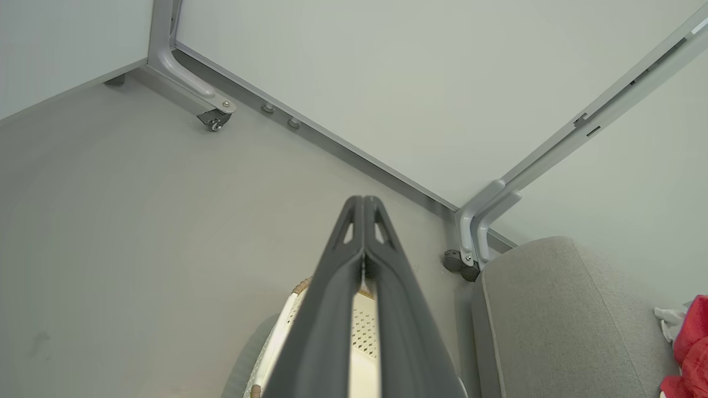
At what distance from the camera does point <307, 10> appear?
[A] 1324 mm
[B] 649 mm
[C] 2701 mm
B

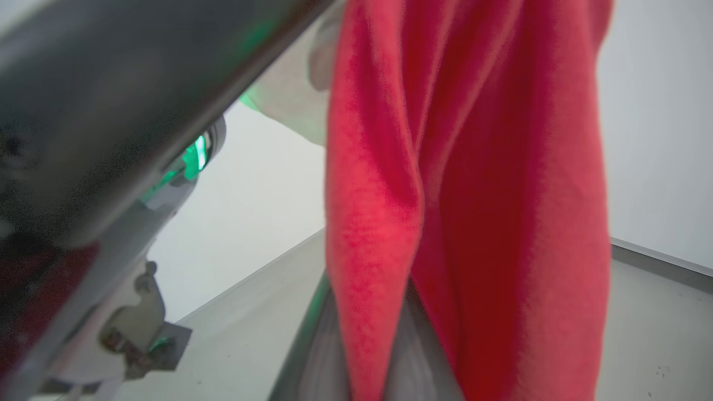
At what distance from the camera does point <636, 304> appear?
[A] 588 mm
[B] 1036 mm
A

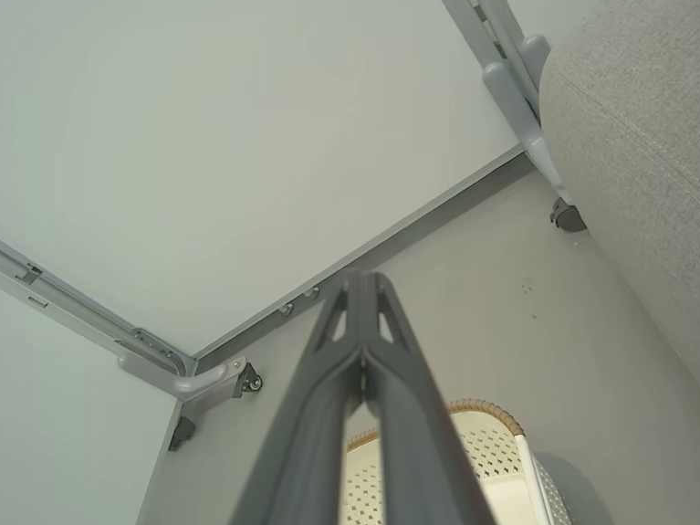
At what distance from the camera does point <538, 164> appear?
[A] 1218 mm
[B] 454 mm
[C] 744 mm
C

